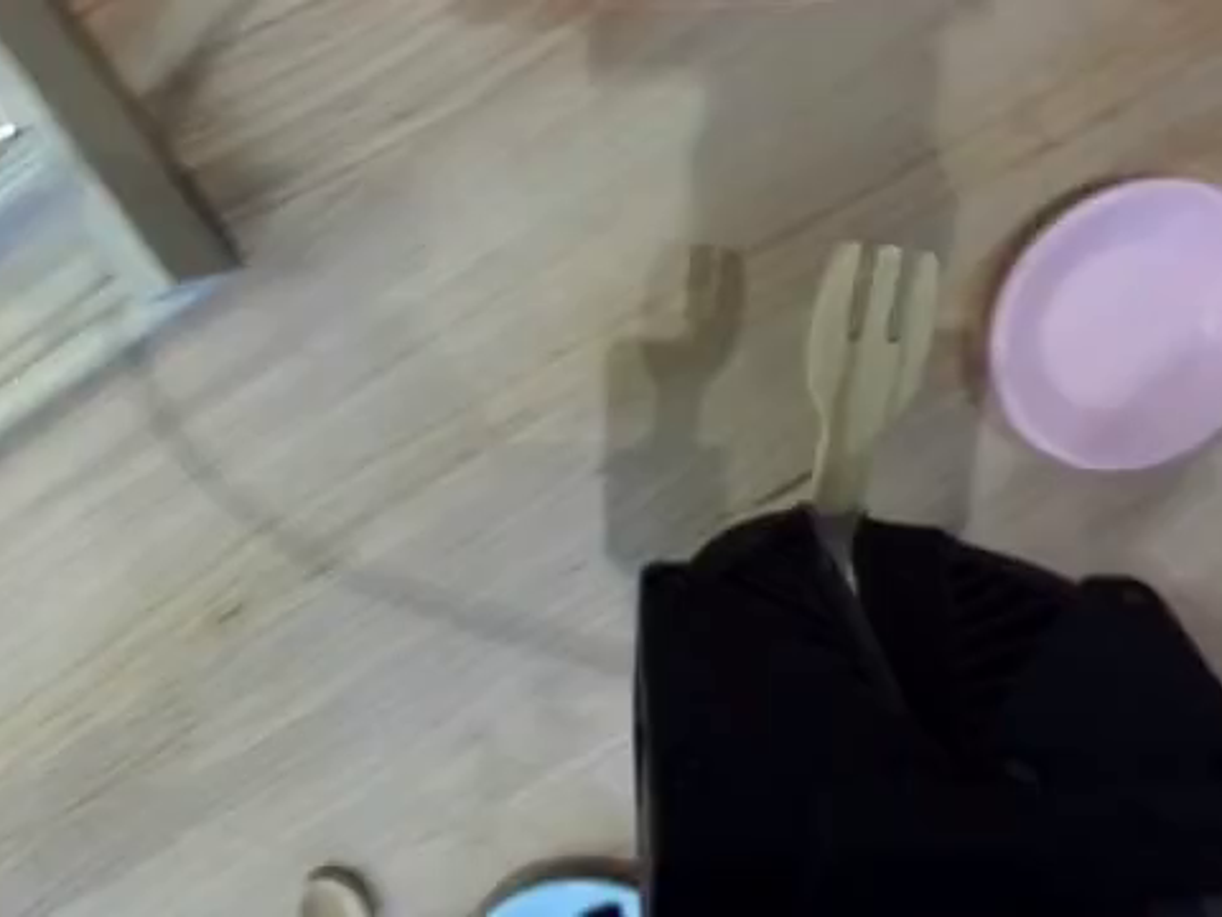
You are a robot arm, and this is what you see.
* **nearest pick (the fork near x=874, y=319, the pink plate near x=1146, y=291):** the fork
* **the fork near x=874, y=319 physical width:** 23 mm
* **max dimension of the fork near x=874, y=319:** 58 mm
* **dist the fork near x=874, y=319 to the pink plate near x=1146, y=291:** 109 mm
